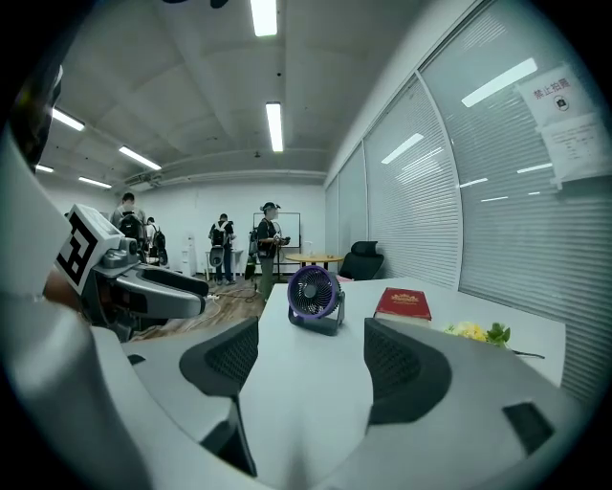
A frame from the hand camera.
The spot at column 213, row 184 is how far from the camera, in meters? A rough figure will do. Format: JSON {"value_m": 3.6}
Is there a fan in view? Format: JSON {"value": true}
